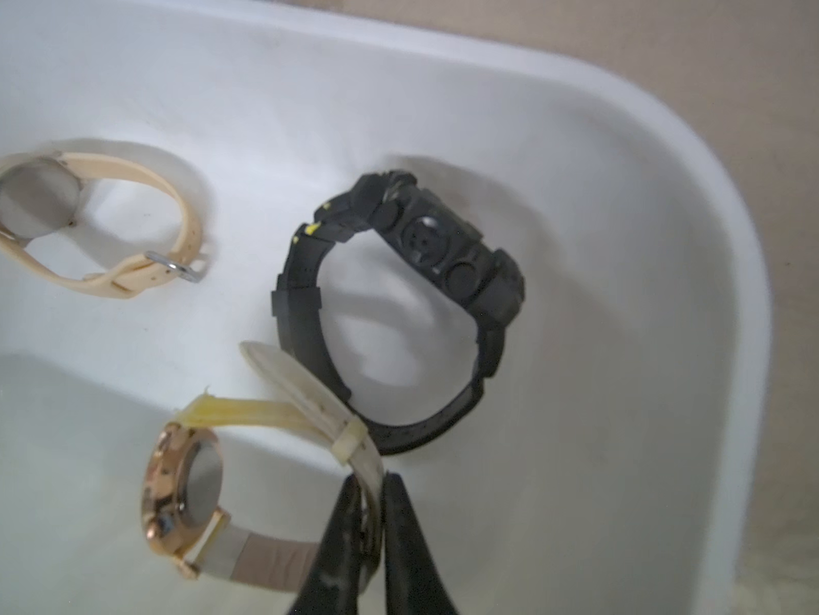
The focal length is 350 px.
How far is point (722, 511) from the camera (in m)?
0.061
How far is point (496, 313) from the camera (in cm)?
9.6
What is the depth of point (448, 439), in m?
0.131
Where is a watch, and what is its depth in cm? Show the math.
Location: (29, 195)
Edges: (83, 293), (93, 154)
Apparent size = sqrt((93 - 83)^2 + (293 - 154)^2) = 139 px
Actual size: about 5.4 cm
Distance from the camera = focal length * actual size / apparent size = 350 * 5.4 / 139 = 13.6 cm
